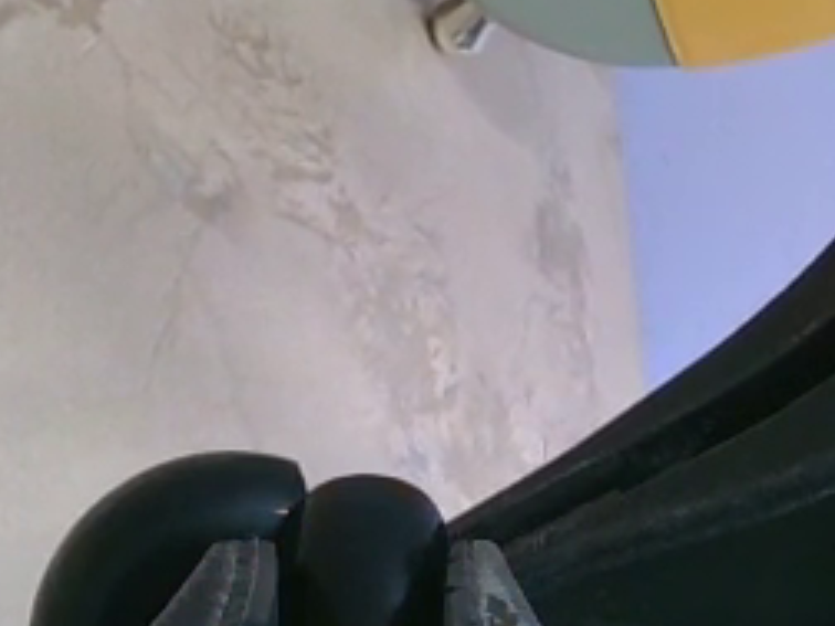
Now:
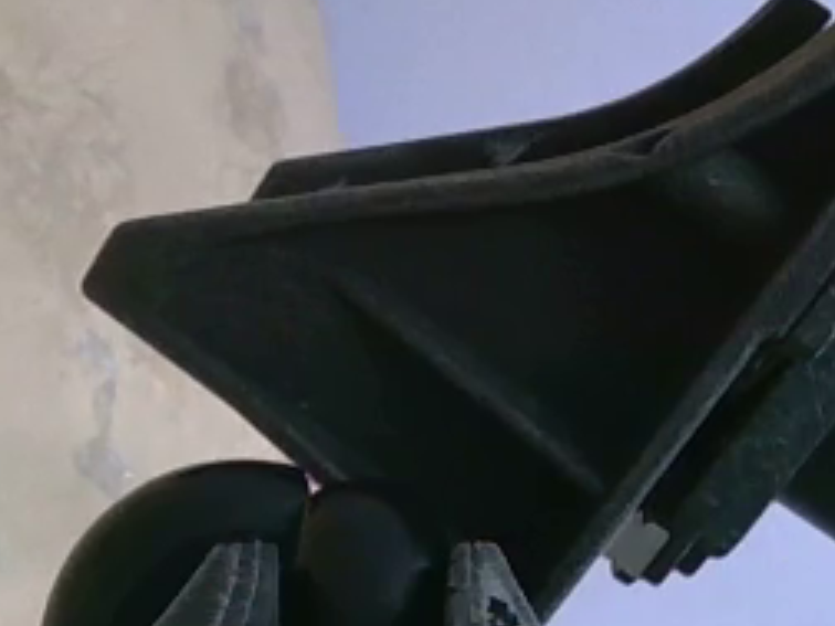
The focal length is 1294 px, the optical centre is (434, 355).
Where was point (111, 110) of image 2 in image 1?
[438, 244]
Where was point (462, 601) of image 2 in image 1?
on the gripper
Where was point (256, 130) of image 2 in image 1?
[561, 268]
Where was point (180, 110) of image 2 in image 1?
[496, 247]
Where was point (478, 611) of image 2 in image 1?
on the gripper
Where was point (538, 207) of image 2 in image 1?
moved
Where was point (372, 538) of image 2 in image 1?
on the gripper
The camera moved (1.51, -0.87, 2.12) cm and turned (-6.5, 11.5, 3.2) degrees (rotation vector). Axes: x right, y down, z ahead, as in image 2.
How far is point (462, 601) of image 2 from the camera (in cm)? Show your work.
Match in image 1: it moves with the camera, so can't triangulate
Depth ≈ 12.4 cm
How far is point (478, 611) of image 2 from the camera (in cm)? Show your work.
Match in image 1: it moves with the camera, so can't triangulate
Depth ≈ 11.9 cm
